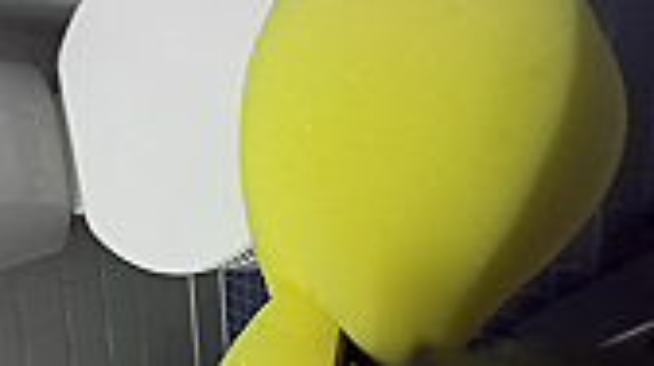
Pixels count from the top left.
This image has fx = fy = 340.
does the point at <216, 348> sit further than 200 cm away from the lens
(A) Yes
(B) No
(B)
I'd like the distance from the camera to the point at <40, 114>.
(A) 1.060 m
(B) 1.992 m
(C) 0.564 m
(C)
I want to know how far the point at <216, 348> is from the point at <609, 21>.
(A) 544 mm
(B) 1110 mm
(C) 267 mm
(B)
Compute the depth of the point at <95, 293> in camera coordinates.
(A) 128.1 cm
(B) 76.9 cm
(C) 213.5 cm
(B)
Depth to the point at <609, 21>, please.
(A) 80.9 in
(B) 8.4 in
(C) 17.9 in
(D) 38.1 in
(C)
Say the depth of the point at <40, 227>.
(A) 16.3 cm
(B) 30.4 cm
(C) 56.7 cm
(C)
